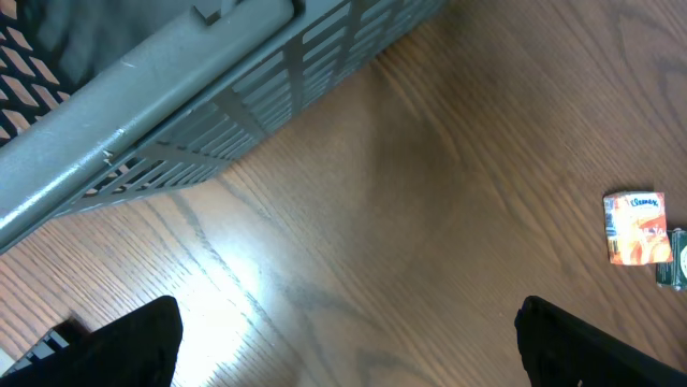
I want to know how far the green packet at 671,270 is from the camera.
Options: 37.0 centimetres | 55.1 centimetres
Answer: 37.0 centimetres
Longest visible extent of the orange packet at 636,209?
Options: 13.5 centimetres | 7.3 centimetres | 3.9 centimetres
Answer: 7.3 centimetres
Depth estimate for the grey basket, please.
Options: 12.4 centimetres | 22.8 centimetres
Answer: 12.4 centimetres
